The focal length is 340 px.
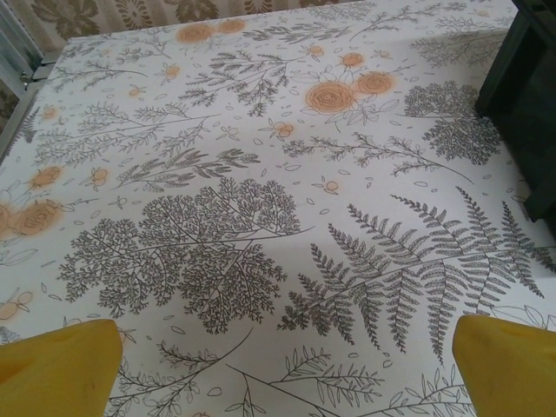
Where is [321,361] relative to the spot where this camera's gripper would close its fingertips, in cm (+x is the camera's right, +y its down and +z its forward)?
(1.9, 4.4, 7.8)

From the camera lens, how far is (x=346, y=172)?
0.238m

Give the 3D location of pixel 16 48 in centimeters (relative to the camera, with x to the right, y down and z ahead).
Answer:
(-29.9, -18.1, 37.8)

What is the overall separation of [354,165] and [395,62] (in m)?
0.128

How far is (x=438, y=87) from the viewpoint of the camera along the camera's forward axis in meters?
0.278

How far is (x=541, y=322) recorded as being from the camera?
0.172 m

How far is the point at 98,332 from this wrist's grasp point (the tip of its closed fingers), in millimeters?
49

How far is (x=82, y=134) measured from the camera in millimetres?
289

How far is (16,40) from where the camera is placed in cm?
37.8

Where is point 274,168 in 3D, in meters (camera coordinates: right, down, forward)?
(-0.004, -0.030, 0.246)

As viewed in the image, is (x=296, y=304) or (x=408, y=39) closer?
(x=296, y=304)

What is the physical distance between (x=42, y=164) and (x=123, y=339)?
175 millimetres

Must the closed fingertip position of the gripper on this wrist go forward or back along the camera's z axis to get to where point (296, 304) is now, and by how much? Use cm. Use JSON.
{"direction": "forward", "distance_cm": 9.6}

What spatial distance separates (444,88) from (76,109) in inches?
12.79

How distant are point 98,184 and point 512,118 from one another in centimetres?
30.1

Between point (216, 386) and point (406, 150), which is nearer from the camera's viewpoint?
point (216, 386)

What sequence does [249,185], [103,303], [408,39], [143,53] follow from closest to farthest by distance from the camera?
[103,303]
[249,185]
[408,39]
[143,53]

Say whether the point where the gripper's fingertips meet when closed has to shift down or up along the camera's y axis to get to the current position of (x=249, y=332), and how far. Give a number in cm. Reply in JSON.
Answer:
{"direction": "down", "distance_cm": 3.3}

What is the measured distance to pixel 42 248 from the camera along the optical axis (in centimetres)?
22.7

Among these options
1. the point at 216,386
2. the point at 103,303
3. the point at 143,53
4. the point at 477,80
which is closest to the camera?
the point at 216,386

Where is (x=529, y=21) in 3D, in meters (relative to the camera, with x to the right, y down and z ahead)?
(0.143, -0.108, 0.193)

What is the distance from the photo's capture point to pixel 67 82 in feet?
1.099

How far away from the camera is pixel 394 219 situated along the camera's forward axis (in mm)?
213

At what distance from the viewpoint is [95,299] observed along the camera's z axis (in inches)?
7.99

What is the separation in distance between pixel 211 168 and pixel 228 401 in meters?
0.154

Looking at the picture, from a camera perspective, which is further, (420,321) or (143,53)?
(143,53)

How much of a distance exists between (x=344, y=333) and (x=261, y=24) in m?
0.324
